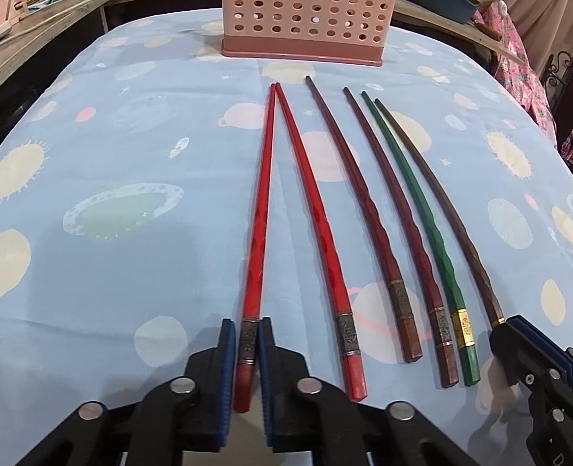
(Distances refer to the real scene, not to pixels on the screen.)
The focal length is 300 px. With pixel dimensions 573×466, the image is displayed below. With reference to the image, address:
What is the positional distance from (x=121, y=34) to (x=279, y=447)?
1.675 feet

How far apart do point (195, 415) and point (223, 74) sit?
0.889 feet

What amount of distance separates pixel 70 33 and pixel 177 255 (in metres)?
0.48

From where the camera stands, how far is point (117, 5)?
43.6 cm

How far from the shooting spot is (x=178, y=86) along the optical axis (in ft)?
0.76

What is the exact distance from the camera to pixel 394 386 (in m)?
0.12

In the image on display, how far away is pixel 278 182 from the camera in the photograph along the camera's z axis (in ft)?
0.58

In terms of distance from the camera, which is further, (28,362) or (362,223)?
(362,223)

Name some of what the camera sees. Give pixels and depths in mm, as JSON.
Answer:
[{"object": "pink perforated utensil holder", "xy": [304, 4], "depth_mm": 237}, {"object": "blue planet-print tablecloth", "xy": [97, 284], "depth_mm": 127}]

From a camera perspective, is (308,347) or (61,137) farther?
(61,137)

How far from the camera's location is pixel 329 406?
6.7 cm

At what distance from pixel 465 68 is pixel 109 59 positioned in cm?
52.5

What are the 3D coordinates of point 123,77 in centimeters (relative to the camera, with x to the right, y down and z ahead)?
(-15.8, -16.2, 24.3)

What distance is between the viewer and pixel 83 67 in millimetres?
264

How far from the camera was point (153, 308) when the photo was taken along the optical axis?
125 millimetres

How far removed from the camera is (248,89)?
0.771ft

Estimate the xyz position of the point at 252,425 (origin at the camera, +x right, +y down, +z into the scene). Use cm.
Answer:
(-1.2, 7.7, 10.3)

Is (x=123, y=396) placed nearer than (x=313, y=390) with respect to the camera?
No
